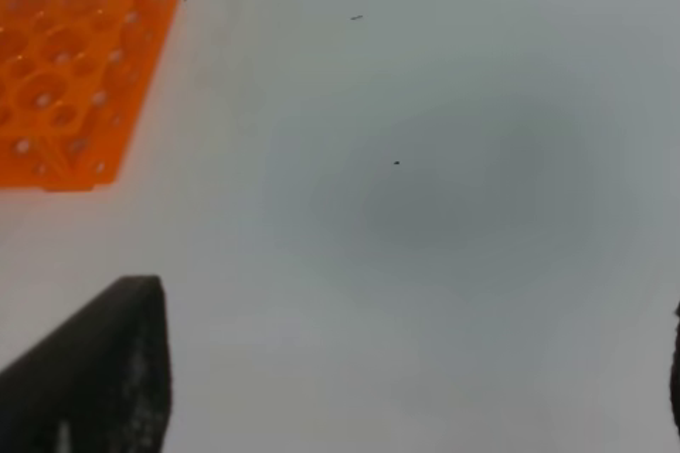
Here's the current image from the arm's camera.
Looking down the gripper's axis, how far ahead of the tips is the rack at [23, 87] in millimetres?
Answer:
Approximately 339mm
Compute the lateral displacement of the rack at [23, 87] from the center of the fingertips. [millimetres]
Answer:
201mm left
